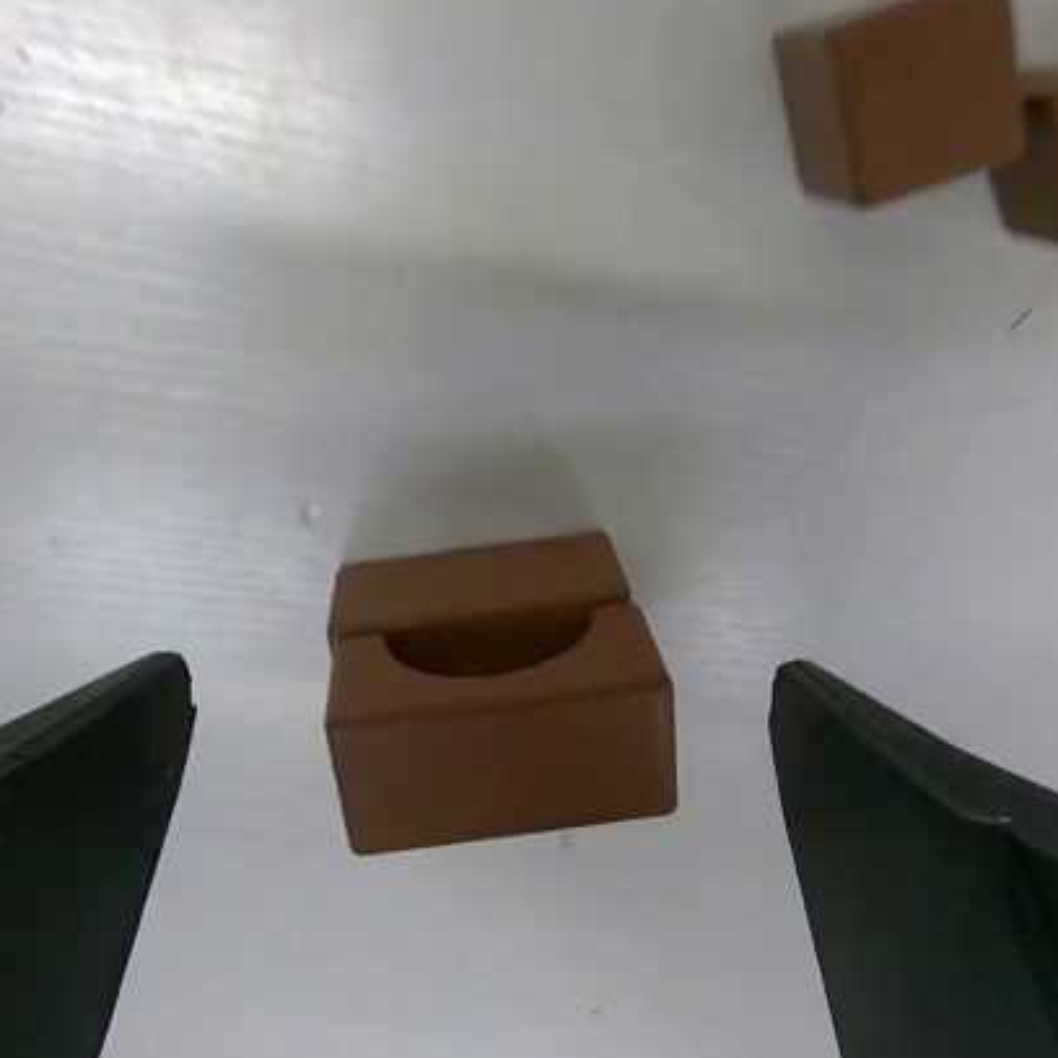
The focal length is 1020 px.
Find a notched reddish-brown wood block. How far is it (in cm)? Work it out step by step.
Position in the image: (501, 685)
Edges: (327, 714), (664, 669)
Span in pixels = √((664 - 327)² + (714 - 669)²) = 340 px
Physical span ≈ 5.8 cm
Distance from the camera = focal length · physical span / span in pixels = 1020 · 5.8 / 340 = 17.4 cm
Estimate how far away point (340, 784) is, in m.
0.17
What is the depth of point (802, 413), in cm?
21.7
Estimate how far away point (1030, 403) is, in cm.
21.9
